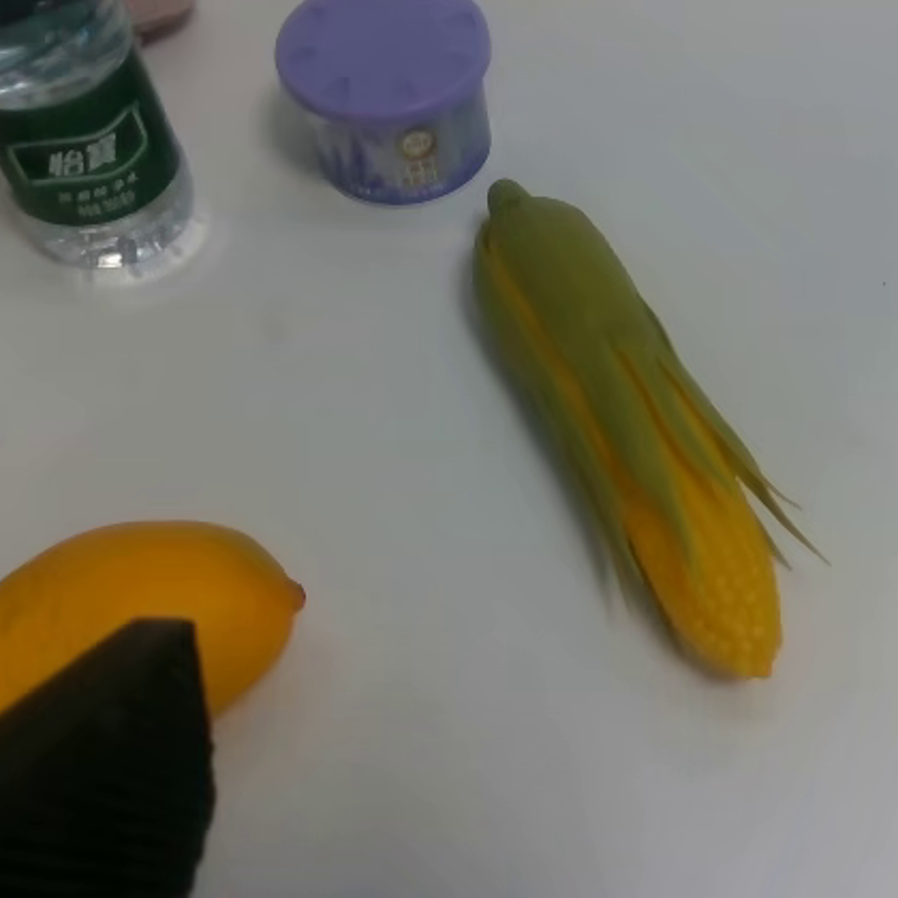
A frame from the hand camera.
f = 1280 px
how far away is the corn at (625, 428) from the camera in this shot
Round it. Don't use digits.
forty centimetres
